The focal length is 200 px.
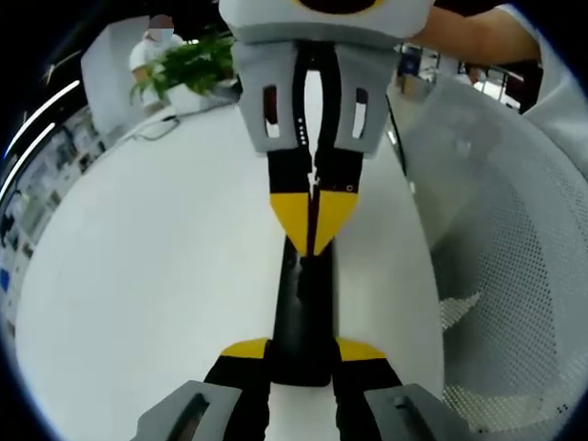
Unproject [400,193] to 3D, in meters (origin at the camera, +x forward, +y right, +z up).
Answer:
(0.208, 0.121, 0.032)

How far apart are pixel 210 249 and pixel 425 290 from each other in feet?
0.644

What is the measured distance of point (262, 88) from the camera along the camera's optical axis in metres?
0.079

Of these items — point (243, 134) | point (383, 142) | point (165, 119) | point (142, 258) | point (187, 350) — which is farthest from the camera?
point (165, 119)

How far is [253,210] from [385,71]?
0.574 ft

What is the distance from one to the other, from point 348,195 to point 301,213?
0.028 m

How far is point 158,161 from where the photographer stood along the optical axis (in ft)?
1.133

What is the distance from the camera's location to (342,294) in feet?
0.463

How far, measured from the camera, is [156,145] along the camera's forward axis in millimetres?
420

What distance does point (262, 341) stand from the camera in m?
0.090

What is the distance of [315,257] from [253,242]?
6.5cm

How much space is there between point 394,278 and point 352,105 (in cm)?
13.0

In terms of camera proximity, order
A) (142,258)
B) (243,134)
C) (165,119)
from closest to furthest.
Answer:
(142,258), (243,134), (165,119)

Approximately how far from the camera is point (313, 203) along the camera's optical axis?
0.117 metres

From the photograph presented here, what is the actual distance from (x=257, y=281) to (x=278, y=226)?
0.059m

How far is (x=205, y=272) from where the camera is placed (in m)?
0.165

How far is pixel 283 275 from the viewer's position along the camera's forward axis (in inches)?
5.64

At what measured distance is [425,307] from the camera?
0.123 m

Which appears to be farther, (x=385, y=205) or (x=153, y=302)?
(x=385, y=205)

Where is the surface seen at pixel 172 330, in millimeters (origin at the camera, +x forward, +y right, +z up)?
(129, -104, -89)

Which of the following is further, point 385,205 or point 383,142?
point 383,142

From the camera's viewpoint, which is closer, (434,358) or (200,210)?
(434,358)

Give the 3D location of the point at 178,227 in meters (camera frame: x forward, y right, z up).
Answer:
(0.207, -0.134, -0.005)
